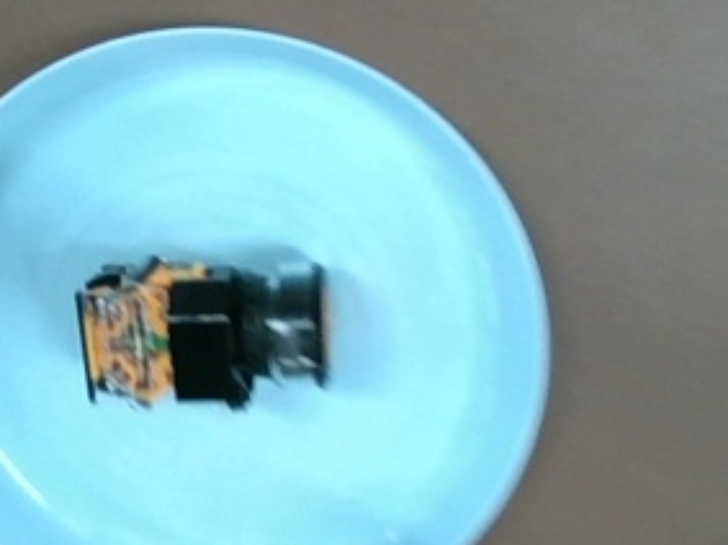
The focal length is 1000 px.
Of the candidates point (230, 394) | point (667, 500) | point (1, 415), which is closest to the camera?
point (230, 394)

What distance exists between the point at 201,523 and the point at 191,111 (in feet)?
0.42

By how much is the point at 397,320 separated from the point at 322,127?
0.198 feet

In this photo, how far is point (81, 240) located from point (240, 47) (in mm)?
75

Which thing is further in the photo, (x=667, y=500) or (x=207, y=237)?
(x=667, y=500)

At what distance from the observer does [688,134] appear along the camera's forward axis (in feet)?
0.94

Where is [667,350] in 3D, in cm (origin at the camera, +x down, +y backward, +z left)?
(2.3, -30.5, -8.6)

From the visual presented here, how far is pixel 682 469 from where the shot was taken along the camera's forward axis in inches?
12.45

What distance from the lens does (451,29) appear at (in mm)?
276

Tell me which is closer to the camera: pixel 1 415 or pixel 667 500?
pixel 1 415

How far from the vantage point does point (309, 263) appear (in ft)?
0.95

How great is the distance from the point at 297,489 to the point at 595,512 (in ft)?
0.30

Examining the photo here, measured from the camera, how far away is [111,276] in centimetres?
26.9

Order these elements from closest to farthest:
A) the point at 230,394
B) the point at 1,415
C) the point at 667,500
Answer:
the point at 230,394 → the point at 1,415 → the point at 667,500

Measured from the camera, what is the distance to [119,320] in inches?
10.37

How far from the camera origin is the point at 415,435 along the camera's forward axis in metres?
0.30

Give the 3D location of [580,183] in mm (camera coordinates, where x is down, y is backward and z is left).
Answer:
(-25, -290, -59)

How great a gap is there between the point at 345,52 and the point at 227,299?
7.6 centimetres

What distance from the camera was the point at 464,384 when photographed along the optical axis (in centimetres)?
29.8

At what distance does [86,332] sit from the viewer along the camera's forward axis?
26.5cm

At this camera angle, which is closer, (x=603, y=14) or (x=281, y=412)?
(x=603, y=14)

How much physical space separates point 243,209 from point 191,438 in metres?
0.07

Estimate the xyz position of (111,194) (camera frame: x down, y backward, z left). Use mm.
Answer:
(-23, -281, 73)
